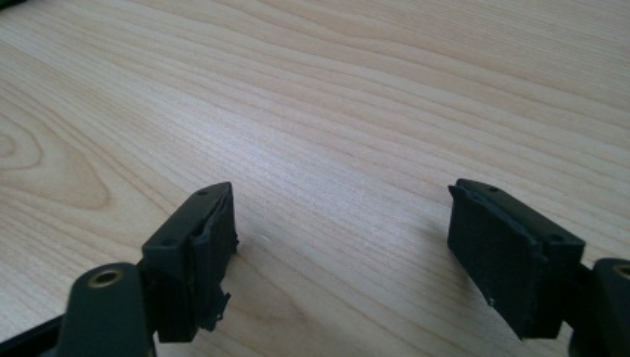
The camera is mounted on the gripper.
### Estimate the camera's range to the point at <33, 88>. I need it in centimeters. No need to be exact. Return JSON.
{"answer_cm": 15}

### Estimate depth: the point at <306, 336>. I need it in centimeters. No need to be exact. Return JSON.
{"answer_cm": 10}

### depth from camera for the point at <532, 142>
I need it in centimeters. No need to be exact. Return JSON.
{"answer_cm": 13}

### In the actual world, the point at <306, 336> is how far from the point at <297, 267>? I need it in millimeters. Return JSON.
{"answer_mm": 22}

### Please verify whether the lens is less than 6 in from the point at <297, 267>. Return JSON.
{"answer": true}

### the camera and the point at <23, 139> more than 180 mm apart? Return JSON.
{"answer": false}

